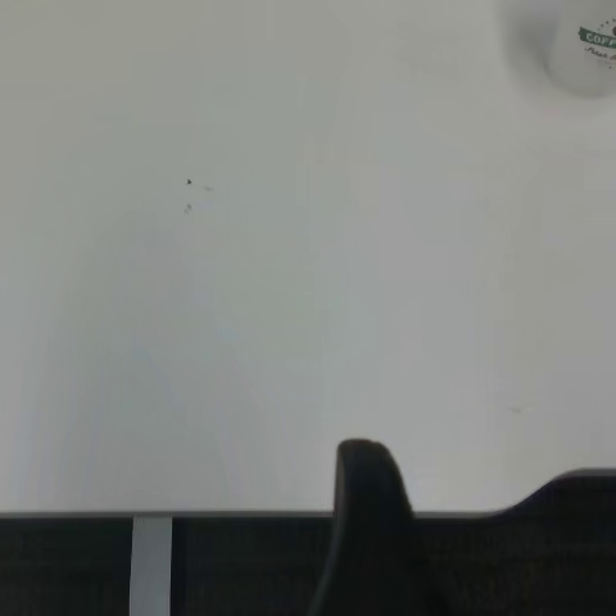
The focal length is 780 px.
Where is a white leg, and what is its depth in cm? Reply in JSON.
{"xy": [150, 565], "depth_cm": 126.7}
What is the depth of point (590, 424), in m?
0.475
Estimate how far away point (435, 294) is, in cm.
51.7
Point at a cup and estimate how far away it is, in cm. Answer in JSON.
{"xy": [589, 53], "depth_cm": 55.7}
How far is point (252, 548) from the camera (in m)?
1.290
